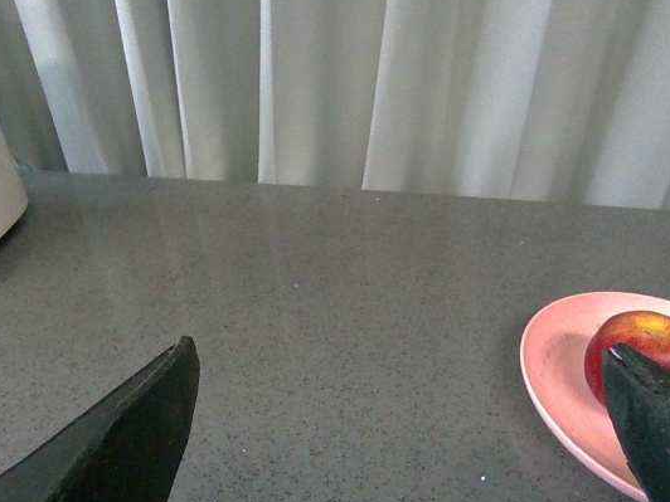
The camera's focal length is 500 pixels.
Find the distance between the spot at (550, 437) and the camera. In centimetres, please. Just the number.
36.4

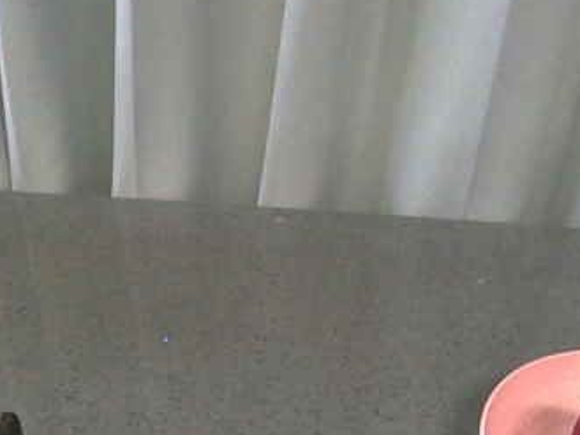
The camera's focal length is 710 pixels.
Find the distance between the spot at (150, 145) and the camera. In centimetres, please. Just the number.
71.6

